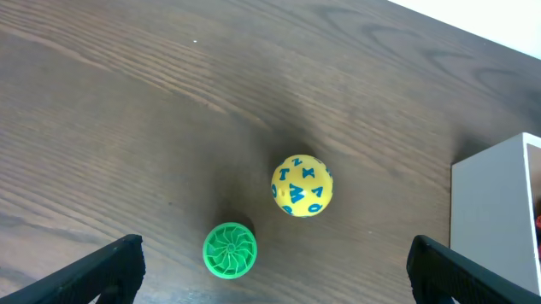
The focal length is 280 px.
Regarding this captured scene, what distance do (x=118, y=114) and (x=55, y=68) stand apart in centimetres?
10.1

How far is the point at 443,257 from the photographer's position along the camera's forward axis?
0.079m

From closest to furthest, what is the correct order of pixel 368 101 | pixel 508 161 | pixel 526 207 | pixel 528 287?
1. pixel 528 287
2. pixel 526 207
3. pixel 508 161
4. pixel 368 101

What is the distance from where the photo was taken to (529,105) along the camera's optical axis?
46.0 centimetres

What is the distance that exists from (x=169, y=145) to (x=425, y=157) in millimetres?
336

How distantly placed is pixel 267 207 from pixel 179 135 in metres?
0.133

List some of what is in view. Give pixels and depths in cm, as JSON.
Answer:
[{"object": "ball", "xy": [302, 186], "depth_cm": 26.3}, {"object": "green ribbed disc", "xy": [229, 249], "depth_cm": 26.2}]

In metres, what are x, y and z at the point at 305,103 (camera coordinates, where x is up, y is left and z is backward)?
(0.066, -0.048, -0.381)

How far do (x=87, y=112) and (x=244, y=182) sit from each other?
0.200 m

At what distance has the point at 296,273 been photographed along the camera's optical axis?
29.1cm

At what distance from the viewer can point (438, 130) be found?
40.3 cm

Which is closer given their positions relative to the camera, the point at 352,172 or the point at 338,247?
the point at 338,247

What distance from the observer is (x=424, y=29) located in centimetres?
49.1

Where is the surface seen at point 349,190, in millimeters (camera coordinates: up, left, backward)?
(-48, -98, -340)

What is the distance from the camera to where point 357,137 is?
14.66 inches

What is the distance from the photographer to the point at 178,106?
1.132ft

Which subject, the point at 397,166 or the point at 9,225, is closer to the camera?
the point at 9,225

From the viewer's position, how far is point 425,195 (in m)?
0.355
